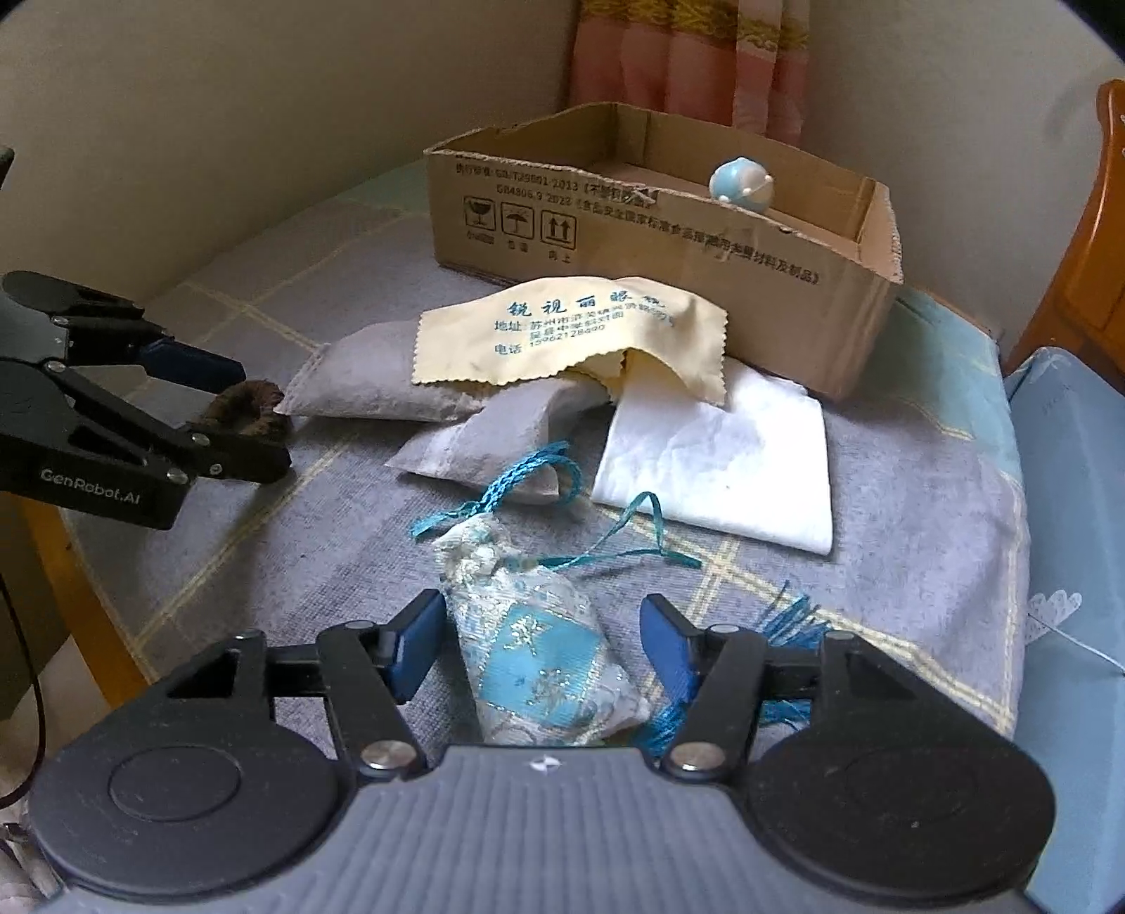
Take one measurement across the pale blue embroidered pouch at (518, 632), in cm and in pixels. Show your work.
True size ~ 3.7 cm
Opposite edges: (460, 649), (595, 610)
Apparent size = sqrt((595 - 460)**2 + (649 - 610)**2) = 141 px
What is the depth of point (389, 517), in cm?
19.0
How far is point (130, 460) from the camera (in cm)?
12.0
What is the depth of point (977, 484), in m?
0.207
